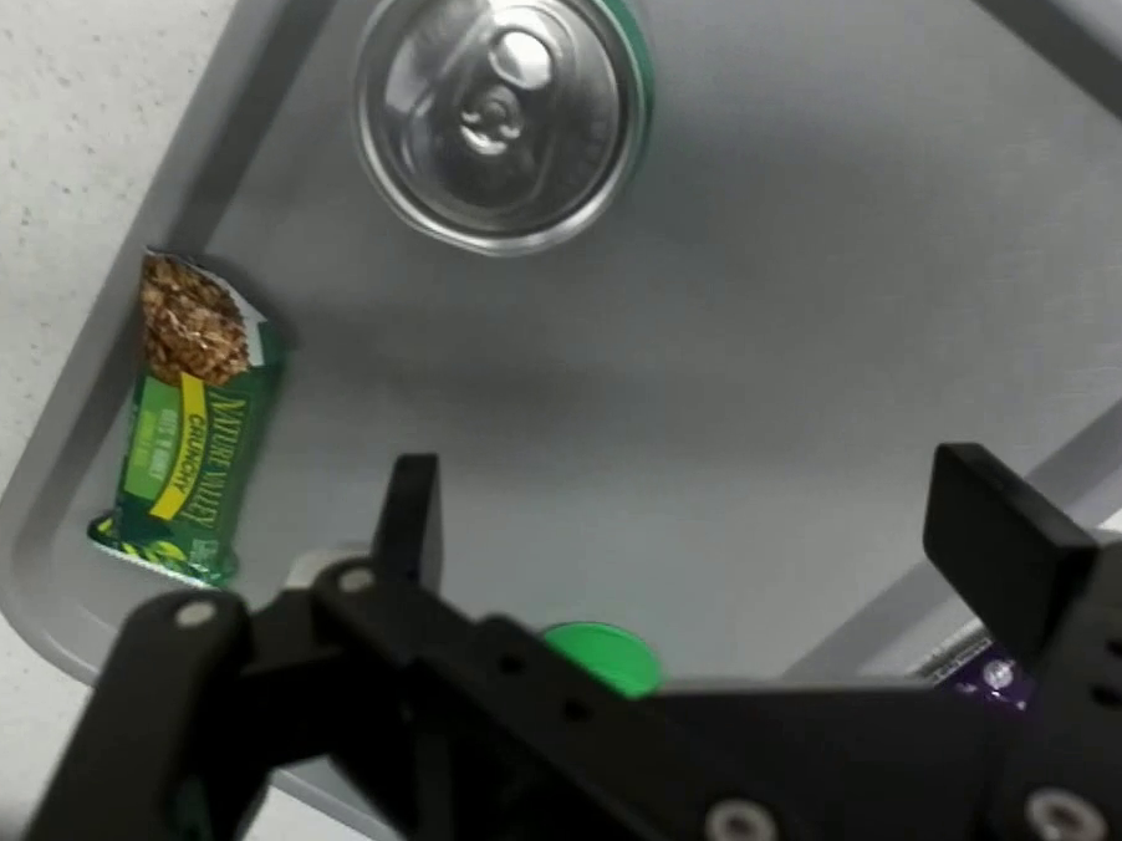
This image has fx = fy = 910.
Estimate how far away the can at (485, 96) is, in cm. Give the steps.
Actual span ~ 5.3 cm
Edge pixels: (357, 70), (648, 131)
Apparent span = sqrt((648 - 357)**2 + (131 - 70)**2) = 297 px
Depth = focal length * actual span / apparent span = 910 * 5.3 / 297 = 16.2 cm
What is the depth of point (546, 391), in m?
0.31
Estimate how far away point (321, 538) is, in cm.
35.2
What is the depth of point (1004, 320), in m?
0.28
